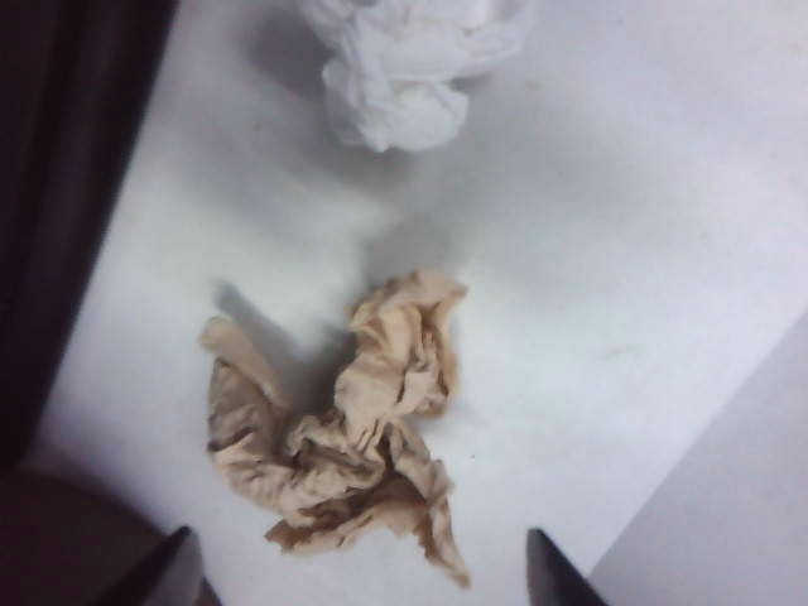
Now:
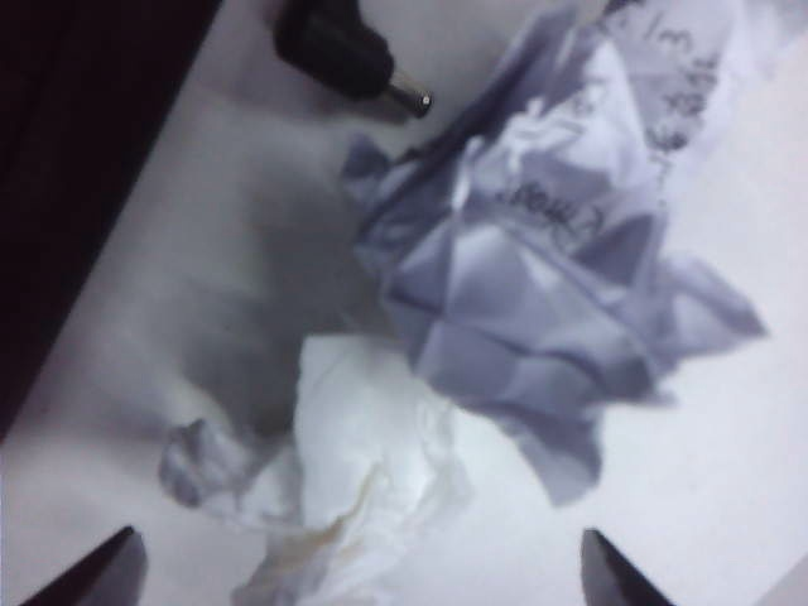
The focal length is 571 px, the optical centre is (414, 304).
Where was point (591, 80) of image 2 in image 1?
out of view
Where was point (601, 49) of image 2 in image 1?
out of view
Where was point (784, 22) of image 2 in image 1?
out of view
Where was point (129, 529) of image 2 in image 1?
on the gripper
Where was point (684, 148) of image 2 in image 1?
out of view
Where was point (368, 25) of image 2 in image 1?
out of view
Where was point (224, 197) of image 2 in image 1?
out of view
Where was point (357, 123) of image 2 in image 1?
out of view
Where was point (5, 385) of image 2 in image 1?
out of view
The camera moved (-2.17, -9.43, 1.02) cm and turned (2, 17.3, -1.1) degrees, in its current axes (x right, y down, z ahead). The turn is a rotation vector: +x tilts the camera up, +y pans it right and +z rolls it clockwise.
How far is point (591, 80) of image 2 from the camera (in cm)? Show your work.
In image 1: out of view, so can't triangulate
Depth ≈ 6.5 cm
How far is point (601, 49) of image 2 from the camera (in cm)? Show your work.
In image 1: out of view, so can't triangulate
Depth ≈ 6.6 cm
